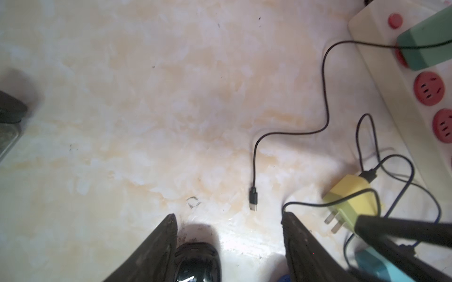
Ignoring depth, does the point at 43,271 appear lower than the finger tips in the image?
Yes.
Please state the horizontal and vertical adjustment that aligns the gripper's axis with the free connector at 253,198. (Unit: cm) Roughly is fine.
It's 3 cm right and 5 cm down.
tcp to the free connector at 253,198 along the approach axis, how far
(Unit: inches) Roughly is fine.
About 3 in, forward only.
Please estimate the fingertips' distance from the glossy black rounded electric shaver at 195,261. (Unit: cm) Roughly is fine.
Looks like 8 cm.
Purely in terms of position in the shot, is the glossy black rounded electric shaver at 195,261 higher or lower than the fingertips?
The glossy black rounded electric shaver at 195,261 is lower in the shot.
